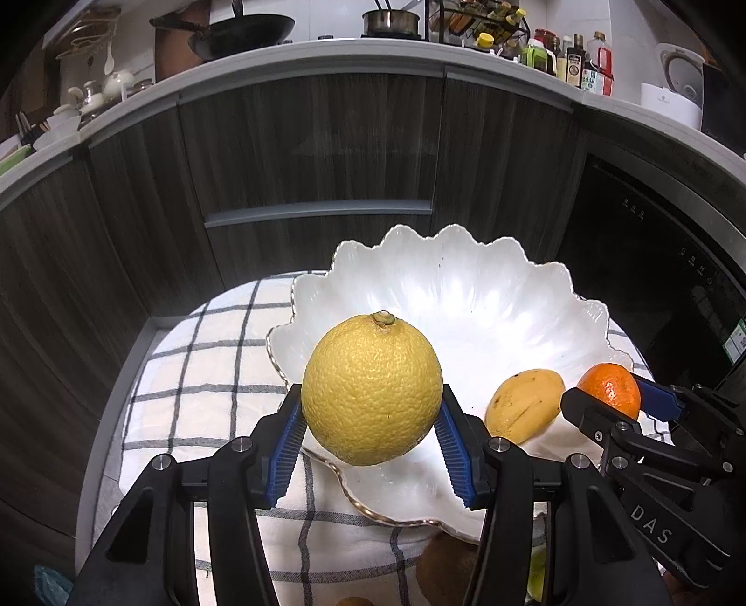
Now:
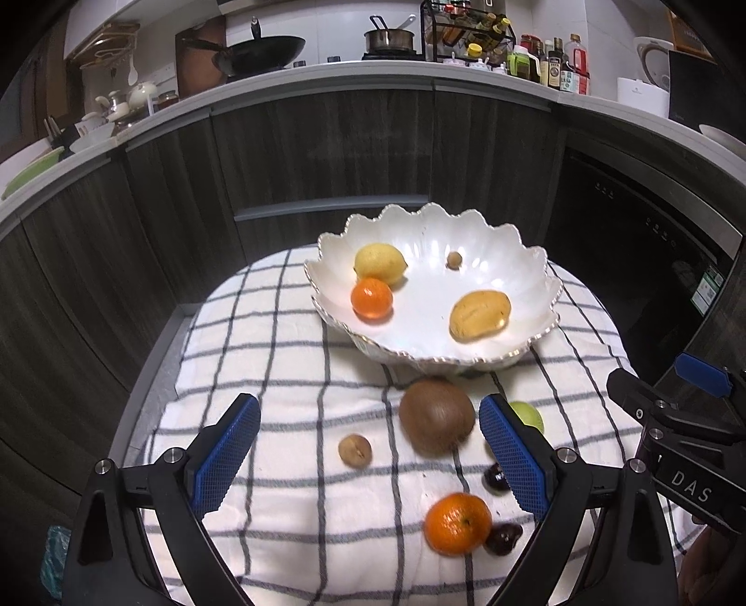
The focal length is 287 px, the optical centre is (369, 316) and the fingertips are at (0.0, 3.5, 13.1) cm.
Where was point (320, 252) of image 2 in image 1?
[293, 302]
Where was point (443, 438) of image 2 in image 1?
out of view
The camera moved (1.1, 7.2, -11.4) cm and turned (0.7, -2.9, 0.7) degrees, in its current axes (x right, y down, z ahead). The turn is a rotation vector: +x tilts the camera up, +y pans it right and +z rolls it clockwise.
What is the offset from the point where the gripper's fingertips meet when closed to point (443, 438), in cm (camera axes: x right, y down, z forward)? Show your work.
In image 1: out of view, so can't triangulate
Depth ~ 19.0 cm
Right of the camera ~ 5.4 cm
Down from the camera ~ 8.8 cm
Offset = (right, down, depth) - fingertips = (5.4, 8.8, 19.0) - (0.0, 3.5, 13.1) = (5.4, 5.3, 5.9) cm
Between the fingers? no
